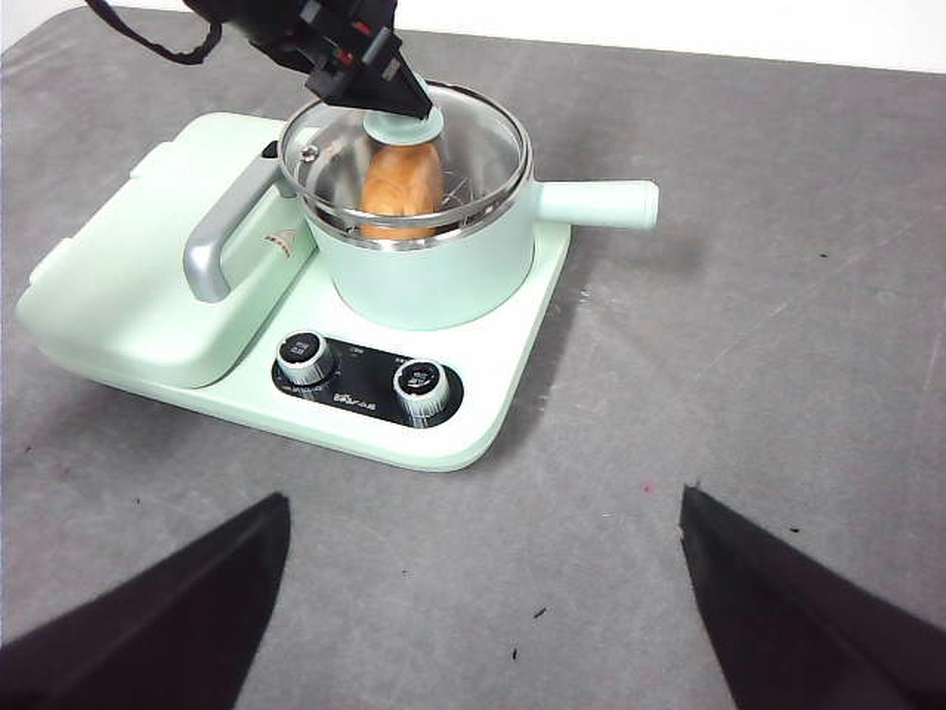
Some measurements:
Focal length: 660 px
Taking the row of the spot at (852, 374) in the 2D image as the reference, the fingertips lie below it.
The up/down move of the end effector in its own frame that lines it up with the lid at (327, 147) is 39 millimetres up.
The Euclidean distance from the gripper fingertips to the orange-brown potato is 340 millimetres.
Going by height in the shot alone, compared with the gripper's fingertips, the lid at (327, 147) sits higher.
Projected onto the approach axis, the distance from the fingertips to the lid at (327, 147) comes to 364 millimetres.
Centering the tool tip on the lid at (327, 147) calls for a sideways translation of 106 millimetres left.
